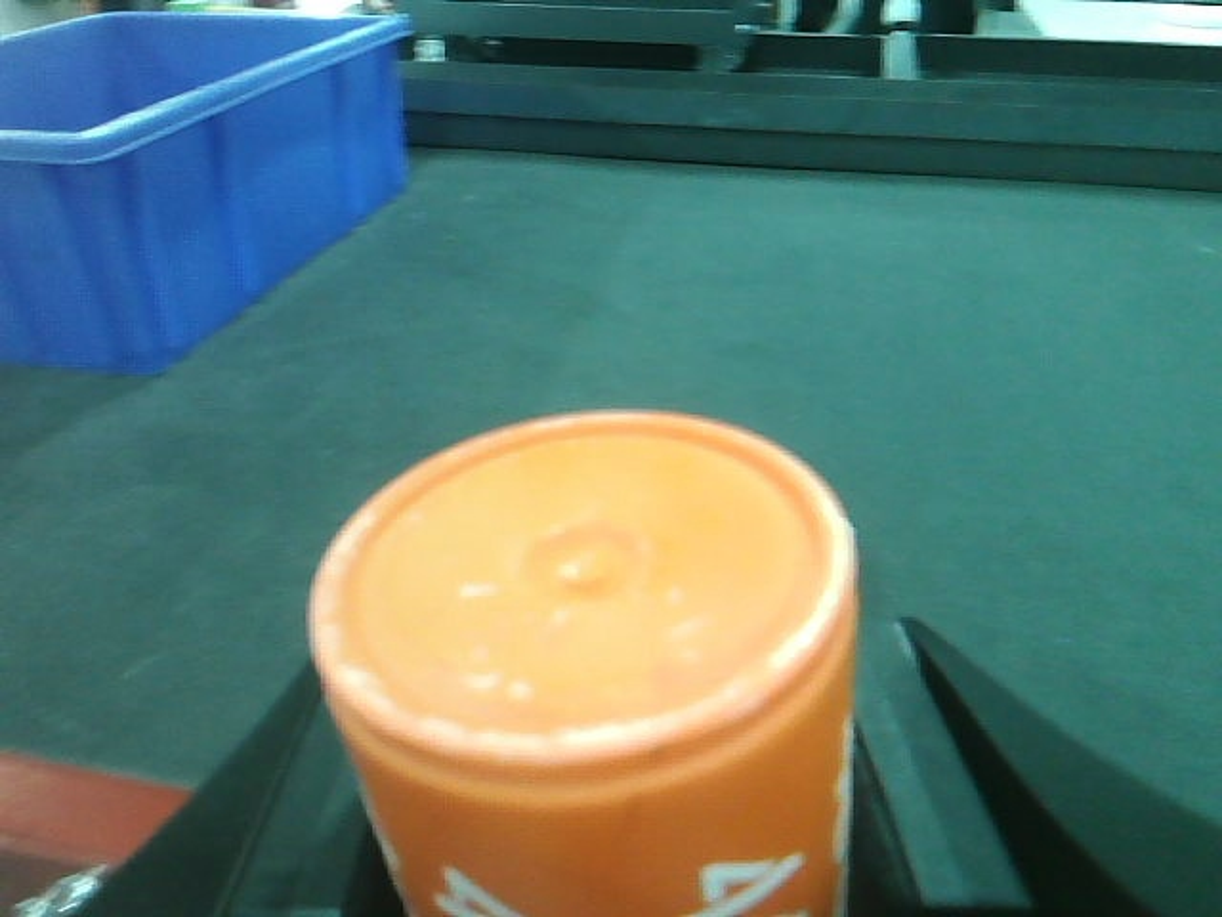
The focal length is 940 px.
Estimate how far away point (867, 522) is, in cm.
53.5
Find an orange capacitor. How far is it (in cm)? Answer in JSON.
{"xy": [589, 629], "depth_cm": 7.3}
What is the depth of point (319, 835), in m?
0.099
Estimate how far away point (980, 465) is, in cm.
58.4
